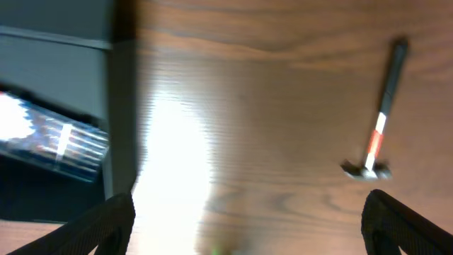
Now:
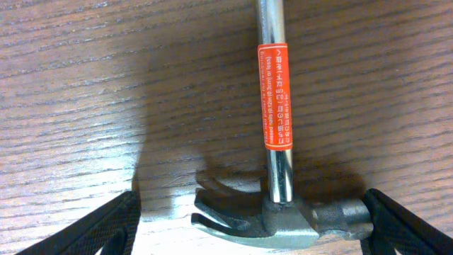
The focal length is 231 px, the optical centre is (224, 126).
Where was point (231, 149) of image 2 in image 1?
[336, 132]
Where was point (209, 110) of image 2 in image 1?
[335, 120]
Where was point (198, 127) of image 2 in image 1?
[330, 124]
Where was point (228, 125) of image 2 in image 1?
[338, 125]
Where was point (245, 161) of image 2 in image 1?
[338, 136]
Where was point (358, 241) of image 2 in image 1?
on the gripper
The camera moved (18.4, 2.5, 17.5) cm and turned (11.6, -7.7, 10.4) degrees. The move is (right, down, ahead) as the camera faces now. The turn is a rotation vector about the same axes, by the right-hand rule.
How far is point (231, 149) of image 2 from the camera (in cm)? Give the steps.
In image 1: (336, 132)
Lens distortion: small
Without the rotation = (336, 132) rotated by (-11.6, 7.7, -10.4) degrees = (383, 156)
Parallax in x = 383 − 231 = 152 px
Pixels from centre = 383 − 224 = 159 px
Depth = (focal length × move right − pixels from centre × move ahead) ÷ parallax = (231 × 18.4 − 159 × 17.5) ÷ 152 = (4250.4 − 2782.5) ÷ 152 = 1467.9 ÷ 152 = 9.7 cm
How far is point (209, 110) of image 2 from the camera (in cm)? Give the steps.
In image 1: (335, 120)
Lens distortion: small
Without the rotation = (335, 120) rotated by (-11.6, 7.7, -10.4) degrees = (378, 144)
Parallax in x = 378 − 209 = 169 px
Pixels from centre = 378 − 224 = 154 px
Depth = (focal length × move right − pixels from centre × move ahead) ÷ parallax = (231 × 18.4 − 154 × 17.5) ÷ 169 = (4250.4 − 2695) ÷ 169 = 1555.4 ÷ 169 = 9.2 cm
